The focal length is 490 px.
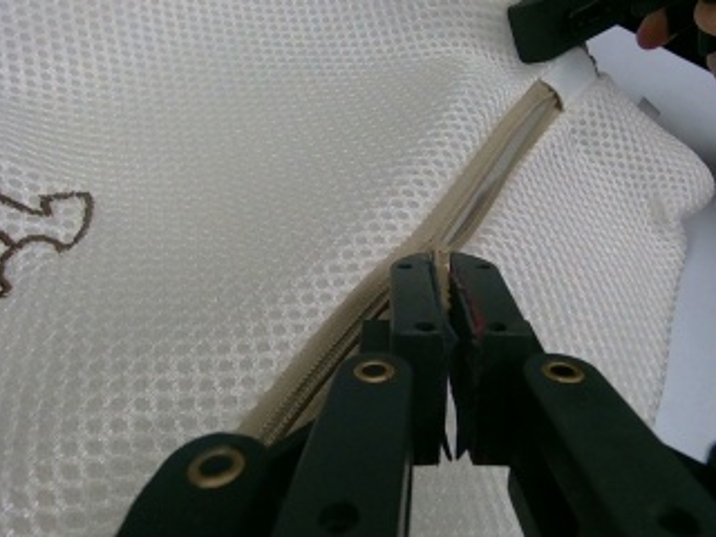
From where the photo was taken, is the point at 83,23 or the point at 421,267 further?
the point at 83,23

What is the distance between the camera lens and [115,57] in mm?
192

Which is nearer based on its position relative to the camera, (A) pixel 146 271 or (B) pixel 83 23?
(A) pixel 146 271

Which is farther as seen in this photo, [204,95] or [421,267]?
[204,95]

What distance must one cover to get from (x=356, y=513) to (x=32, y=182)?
159 mm

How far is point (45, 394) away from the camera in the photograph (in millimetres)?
99

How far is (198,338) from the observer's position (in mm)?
109

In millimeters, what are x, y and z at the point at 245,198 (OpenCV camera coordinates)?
(-38, -24, 169)

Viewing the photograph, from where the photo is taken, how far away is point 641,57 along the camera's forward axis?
1.079 ft

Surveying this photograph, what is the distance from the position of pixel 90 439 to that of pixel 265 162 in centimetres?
11.3

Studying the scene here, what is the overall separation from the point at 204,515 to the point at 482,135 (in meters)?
0.163

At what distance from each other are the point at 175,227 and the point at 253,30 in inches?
4.04

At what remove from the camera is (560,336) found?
15.6 centimetres

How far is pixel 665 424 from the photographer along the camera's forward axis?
195mm

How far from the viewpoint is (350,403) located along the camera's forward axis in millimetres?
65

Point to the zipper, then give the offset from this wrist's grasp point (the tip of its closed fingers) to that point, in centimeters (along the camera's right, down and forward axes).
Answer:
(500, 144), offset (3.6, -5.5, 6.8)

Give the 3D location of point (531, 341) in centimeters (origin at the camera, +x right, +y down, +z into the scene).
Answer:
(2.7, 1.1, 7.4)

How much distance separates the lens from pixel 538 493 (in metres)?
0.065
